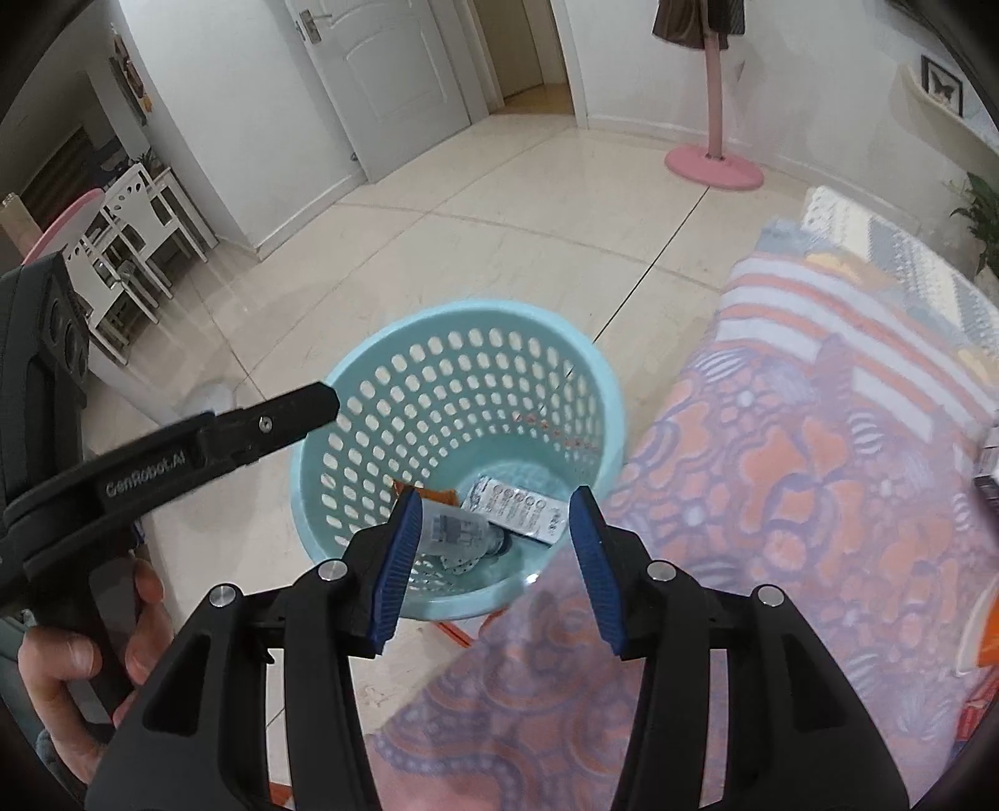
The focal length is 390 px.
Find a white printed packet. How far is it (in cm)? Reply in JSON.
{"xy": [529, 513], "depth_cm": 45.2}
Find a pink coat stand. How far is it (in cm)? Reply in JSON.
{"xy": [719, 170], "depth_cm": 96.9}
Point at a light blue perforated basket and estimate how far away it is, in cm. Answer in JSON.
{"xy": [459, 392], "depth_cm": 43.1}
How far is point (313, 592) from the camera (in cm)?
6.7
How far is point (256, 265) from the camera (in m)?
1.433
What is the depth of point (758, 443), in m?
0.147
